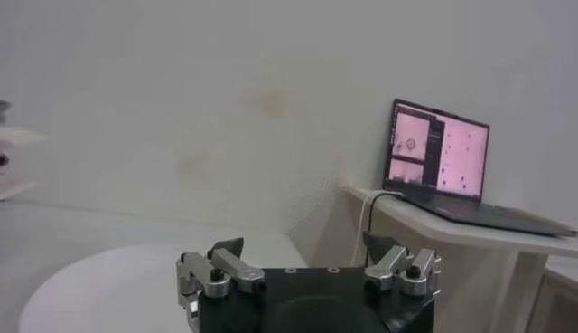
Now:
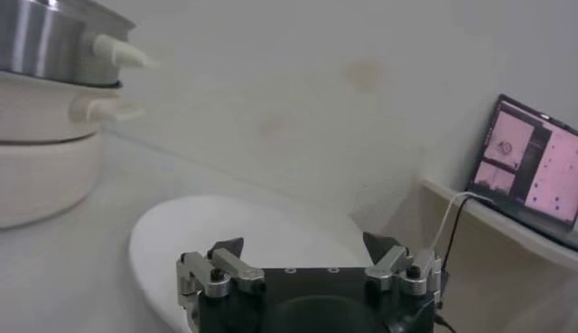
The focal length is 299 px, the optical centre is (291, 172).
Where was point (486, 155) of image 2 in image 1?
[394, 153]
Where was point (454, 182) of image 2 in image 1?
[373, 181]
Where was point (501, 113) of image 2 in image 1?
[399, 114]
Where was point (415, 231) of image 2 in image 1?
[350, 233]
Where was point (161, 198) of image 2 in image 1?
[77, 260]
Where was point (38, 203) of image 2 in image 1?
out of view
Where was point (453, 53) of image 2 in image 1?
[345, 70]
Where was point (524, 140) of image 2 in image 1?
[424, 134]
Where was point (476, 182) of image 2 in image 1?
[390, 178]
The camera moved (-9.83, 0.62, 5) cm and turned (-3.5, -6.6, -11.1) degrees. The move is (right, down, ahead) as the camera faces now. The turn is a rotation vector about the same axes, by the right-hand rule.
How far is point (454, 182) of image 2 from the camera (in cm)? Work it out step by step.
In image 1: (373, 181)
Lens distortion: small
With the camera's turn undone = (373, 181) rotated by (3.5, 6.6, 11.1) degrees = (409, 182)
Shift in x = 409 − 454 = -45 px
Pixels from centre = 409 − 291 = 118 px
Depth = (focal length × move right − pixels from centre × move ahead) / shift = (299 × (-9.83) − 118 × 5) / (-45) = (-2939.17 − 590) / (-45) = -3529.17 / (-45) = 78.4 cm
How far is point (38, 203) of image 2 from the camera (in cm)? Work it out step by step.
In image 1: out of view, so can't triangulate
Estimated depth ≈ 28.6 cm
